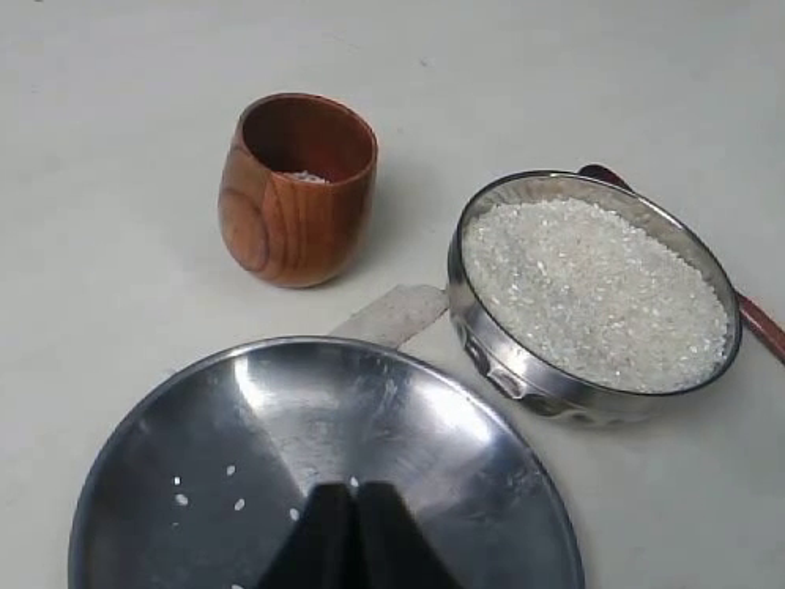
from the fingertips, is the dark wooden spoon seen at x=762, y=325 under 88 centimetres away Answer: Yes.
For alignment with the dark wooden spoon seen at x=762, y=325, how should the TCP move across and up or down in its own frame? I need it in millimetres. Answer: Right by 236 millimetres; down by 78 millimetres.
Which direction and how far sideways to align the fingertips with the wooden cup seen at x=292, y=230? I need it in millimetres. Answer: Left by 26 millimetres.
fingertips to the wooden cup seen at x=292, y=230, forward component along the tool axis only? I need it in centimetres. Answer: ~24.8 centimetres.
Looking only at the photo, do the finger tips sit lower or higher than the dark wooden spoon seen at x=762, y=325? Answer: Lower.
